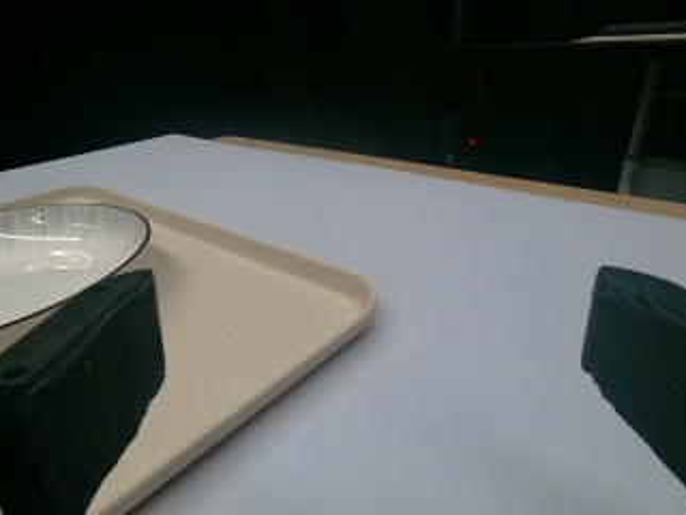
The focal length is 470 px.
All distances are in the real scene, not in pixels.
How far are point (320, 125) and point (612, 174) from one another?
38.13 inches

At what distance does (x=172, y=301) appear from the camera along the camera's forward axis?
0.864 feet

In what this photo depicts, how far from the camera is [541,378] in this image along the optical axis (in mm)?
200

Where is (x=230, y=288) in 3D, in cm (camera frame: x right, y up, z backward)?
(-6.6, -1.8, -27.3)

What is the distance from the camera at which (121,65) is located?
0.89m

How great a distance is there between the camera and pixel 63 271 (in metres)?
0.31

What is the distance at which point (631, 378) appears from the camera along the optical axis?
0.08 meters

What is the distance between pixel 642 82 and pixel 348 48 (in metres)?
0.88

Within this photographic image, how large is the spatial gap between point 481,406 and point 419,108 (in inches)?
65.12

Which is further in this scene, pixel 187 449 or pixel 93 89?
pixel 93 89

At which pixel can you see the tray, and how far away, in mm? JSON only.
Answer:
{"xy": [286, 295], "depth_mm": 263}

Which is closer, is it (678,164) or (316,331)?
(316,331)

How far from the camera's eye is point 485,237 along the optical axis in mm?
331

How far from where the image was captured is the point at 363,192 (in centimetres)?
43.0

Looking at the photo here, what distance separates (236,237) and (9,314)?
0.14 metres

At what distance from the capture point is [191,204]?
16.58 inches

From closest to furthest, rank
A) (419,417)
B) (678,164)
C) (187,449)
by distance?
1. (187,449)
2. (419,417)
3. (678,164)

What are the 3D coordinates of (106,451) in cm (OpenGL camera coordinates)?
(-3.6, -2.9, -6.9)
